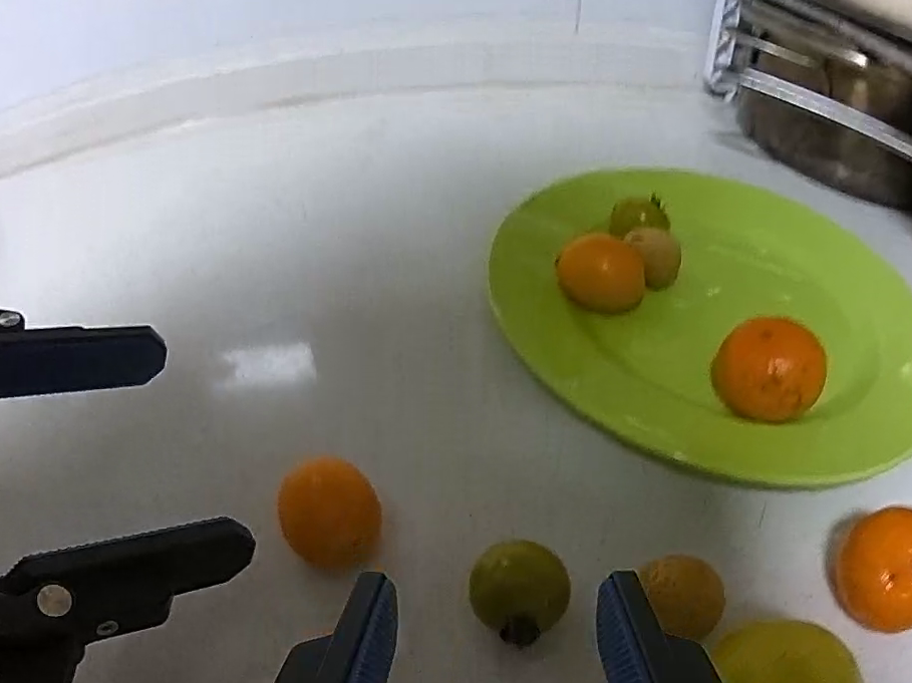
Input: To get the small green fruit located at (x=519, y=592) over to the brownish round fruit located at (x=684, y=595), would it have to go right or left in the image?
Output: right
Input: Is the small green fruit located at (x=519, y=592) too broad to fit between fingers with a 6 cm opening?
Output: no
